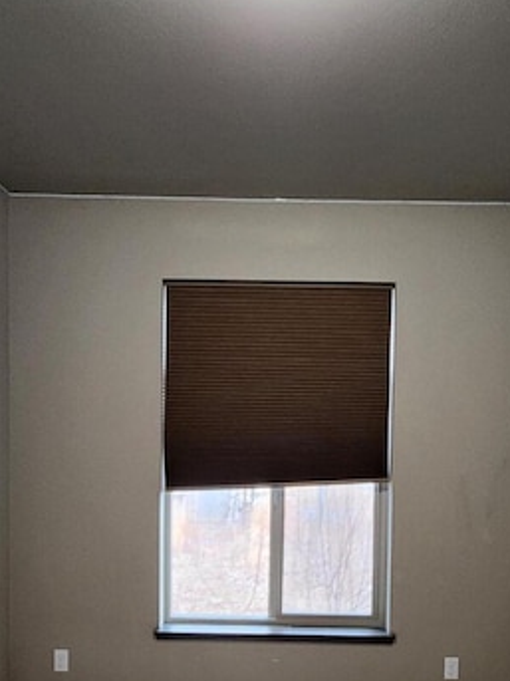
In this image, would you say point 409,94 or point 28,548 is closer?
point 409,94

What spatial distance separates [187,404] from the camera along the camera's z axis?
13.2 feet

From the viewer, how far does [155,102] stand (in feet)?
9.72

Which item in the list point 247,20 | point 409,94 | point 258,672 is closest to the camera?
point 247,20

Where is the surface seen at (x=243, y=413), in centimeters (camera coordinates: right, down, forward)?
(-6, 39, 401)

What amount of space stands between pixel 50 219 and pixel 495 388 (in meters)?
2.35

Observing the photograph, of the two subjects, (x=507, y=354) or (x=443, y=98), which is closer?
(x=443, y=98)

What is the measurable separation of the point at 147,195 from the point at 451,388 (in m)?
1.77

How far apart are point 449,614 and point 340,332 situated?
1.52 meters

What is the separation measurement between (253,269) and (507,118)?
1467 mm

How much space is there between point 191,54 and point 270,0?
404 mm

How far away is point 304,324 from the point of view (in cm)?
405

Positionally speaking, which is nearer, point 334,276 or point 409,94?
point 409,94

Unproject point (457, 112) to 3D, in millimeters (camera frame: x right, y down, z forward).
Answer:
(727, -788, 2966)

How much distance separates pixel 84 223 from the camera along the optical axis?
13.4 feet

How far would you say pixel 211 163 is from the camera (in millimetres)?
3585

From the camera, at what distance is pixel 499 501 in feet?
12.6

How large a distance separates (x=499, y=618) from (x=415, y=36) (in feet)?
8.93

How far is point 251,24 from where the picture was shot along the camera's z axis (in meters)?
2.39

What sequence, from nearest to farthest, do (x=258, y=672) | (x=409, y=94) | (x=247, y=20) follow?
(x=247, y=20) < (x=409, y=94) < (x=258, y=672)

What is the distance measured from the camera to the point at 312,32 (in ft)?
7.97

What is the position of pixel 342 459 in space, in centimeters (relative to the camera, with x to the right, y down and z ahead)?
(45, 62, 395)

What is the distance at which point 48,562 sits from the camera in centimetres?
389
